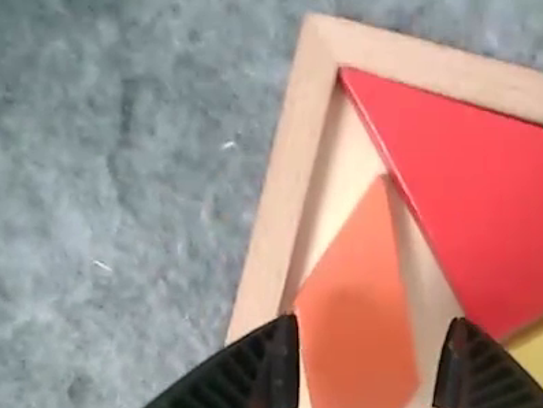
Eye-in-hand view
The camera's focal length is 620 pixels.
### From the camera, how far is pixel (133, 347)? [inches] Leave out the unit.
5.9

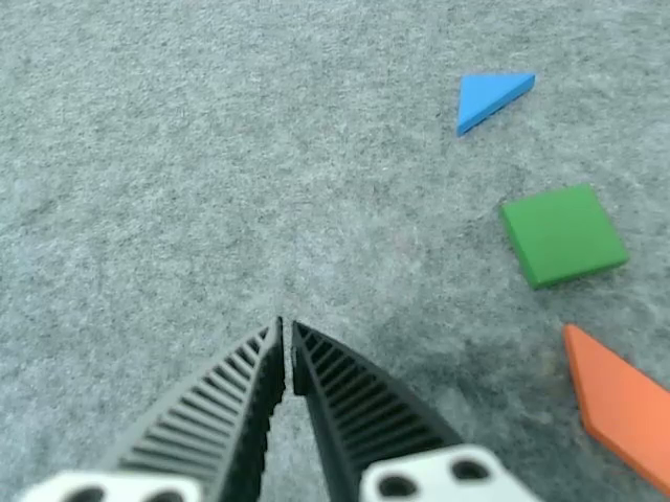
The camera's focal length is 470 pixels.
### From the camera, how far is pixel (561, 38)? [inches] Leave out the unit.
9.9

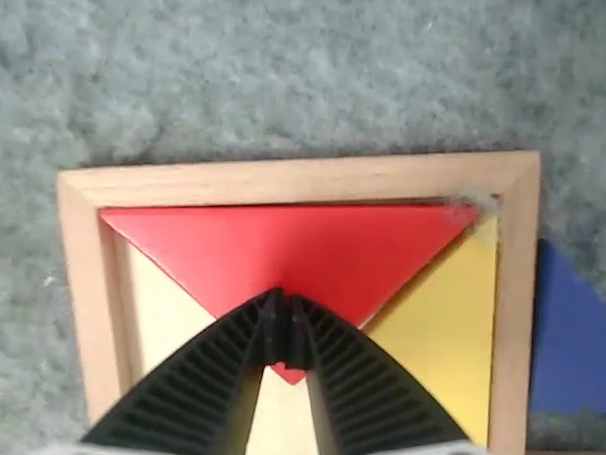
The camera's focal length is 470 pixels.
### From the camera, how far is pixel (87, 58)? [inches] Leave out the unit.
4.9

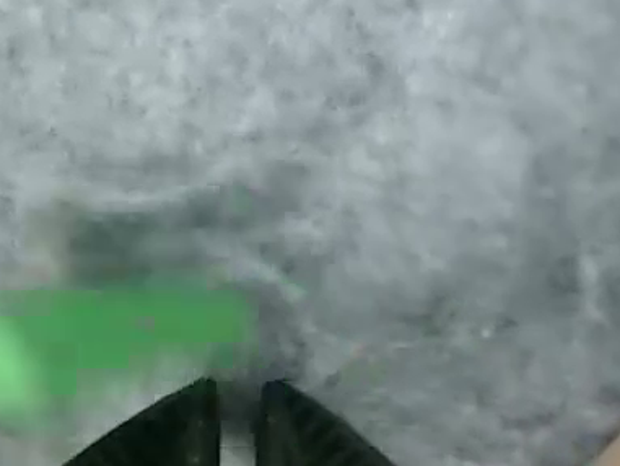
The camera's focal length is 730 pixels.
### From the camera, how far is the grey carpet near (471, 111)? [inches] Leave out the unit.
4.3

